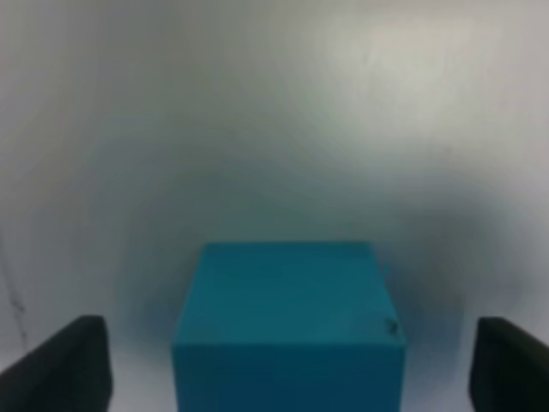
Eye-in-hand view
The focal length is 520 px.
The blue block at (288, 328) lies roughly 3 cm from the fingertips.
